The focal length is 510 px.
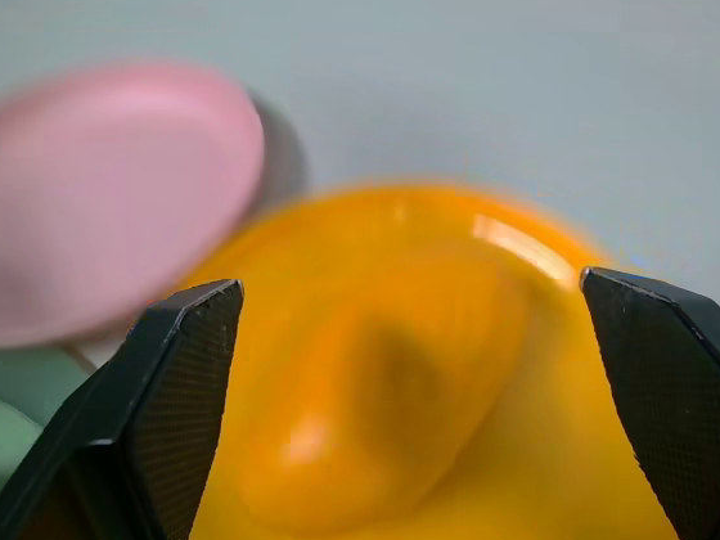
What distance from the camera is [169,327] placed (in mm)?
72

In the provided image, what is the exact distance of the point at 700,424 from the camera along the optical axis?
0.068 meters

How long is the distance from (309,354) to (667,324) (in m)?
0.098

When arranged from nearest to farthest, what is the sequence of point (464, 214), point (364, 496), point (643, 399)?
point (643, 399)
point (364, 496)
point (464, 214)

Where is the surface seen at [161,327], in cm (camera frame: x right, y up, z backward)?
(-2.8, -0.8, -7.2)

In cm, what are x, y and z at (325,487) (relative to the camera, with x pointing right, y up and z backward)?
(-0.9, -5.8, -13.7)

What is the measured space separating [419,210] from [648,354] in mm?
145

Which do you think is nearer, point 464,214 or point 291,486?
point 291,486

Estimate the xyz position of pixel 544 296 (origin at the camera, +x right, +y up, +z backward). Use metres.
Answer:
(0.071, -0.010, -0.195)

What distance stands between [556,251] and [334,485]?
123 millimetres

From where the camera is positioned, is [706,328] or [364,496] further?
[364,496]

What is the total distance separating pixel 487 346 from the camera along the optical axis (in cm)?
15.3

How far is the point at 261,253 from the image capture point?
0.694 feet

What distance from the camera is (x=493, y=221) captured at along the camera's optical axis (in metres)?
0.211

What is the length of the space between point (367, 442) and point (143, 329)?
0.082m

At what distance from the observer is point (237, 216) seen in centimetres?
24.5

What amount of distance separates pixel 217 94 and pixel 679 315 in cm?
28.1

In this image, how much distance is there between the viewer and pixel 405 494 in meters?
0.141

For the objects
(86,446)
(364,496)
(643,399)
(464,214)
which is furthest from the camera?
(464,214)

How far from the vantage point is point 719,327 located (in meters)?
0.070

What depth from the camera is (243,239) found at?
21.1 centimetres

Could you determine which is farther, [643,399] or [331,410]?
[331,410]
